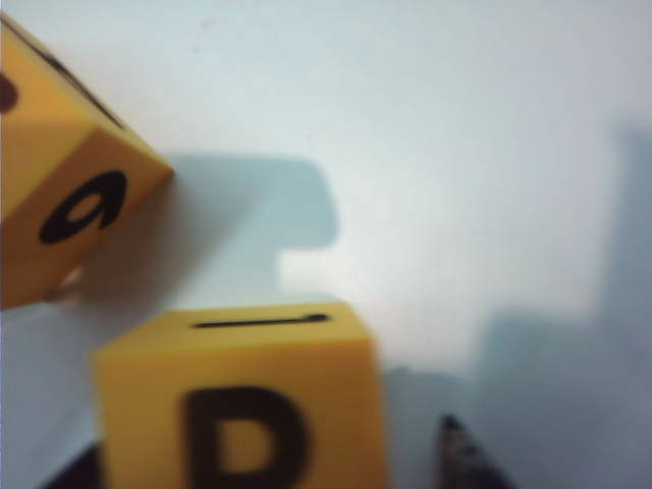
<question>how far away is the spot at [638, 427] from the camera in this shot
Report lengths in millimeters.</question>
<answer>Looks like 141 millimeters.</answer>
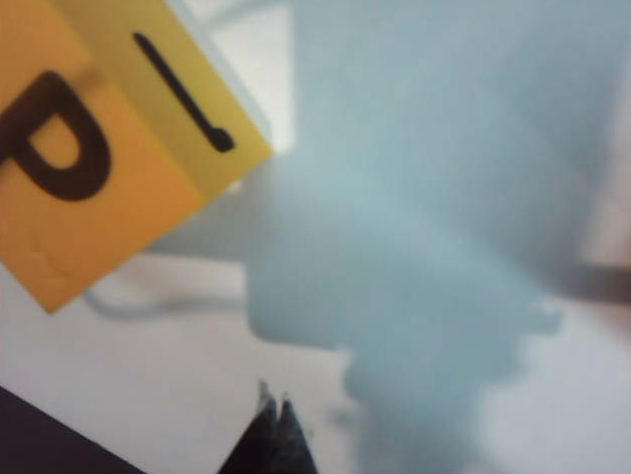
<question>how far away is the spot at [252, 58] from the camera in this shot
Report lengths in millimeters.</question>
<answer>Looks like 129 millimeters.</answer>
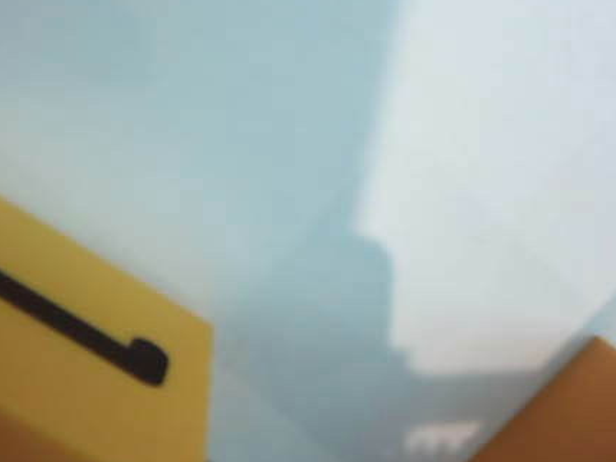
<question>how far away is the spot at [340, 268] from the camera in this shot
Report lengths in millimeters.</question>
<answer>Looks like 116 millimeters.</answer>
